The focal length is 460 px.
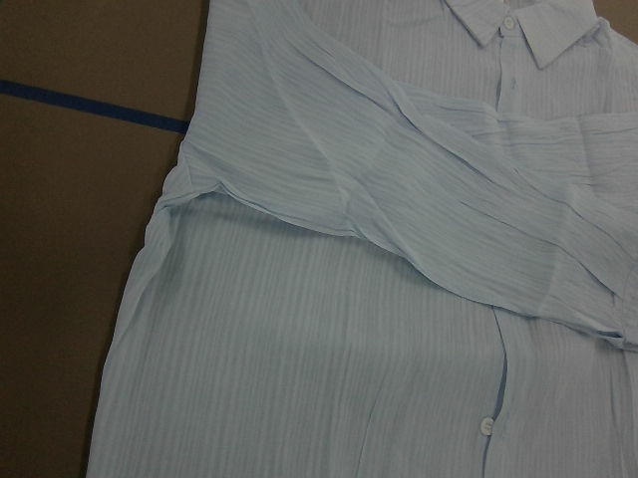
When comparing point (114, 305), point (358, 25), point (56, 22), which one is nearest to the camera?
point (114, 305)

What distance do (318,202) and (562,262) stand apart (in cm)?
21.2

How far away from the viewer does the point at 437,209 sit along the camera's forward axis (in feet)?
1.198

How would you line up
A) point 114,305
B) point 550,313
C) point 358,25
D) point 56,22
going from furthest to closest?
1. point 358,25
2. point 550,313
3. point 56,22
4. point 114,305

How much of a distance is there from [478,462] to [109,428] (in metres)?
0.245

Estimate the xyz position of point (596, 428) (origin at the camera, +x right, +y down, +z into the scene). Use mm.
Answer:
(216, 146, 360)

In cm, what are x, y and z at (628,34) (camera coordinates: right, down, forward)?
(33.4, -22.5, 49.8)

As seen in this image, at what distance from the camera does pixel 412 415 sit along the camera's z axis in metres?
0.320

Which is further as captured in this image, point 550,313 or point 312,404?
point 550,313

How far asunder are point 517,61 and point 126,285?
1.291 ft

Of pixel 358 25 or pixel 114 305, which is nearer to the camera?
pixel 114 305

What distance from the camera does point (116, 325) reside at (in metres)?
0.281

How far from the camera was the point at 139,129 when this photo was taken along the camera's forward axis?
0.318 meters

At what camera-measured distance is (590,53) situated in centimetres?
46.3

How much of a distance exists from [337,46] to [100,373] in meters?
0.301

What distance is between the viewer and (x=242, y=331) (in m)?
0.302

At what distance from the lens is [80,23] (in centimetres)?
32.5

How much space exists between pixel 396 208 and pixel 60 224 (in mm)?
231

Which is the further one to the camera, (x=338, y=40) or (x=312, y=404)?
(x=338, y=40)

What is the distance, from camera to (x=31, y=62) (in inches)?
12.15

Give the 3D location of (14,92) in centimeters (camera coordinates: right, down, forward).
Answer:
(-19.9, -9.8, 30.1)

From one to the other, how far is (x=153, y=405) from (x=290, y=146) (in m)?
0.199

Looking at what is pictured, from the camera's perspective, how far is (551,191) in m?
0.403
